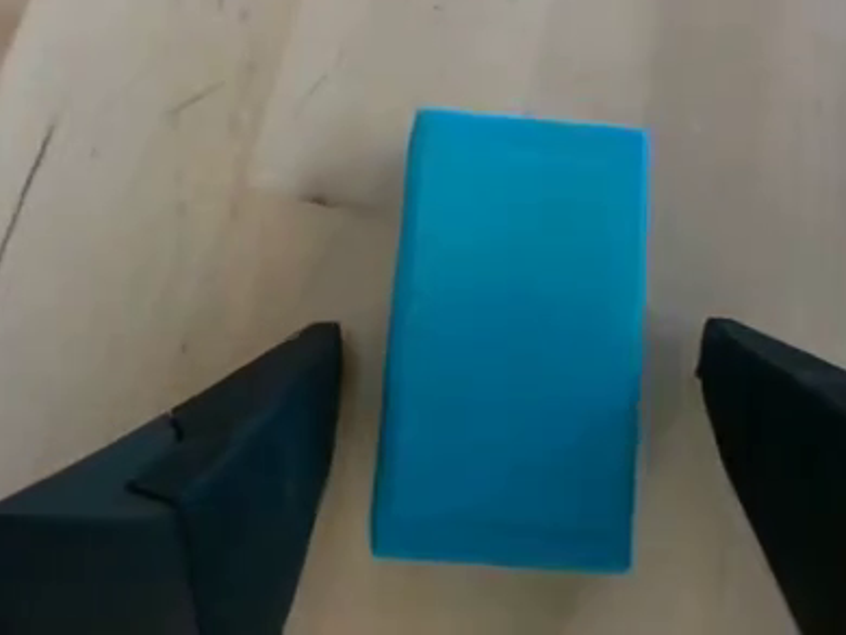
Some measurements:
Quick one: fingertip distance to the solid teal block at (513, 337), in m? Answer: 0.015
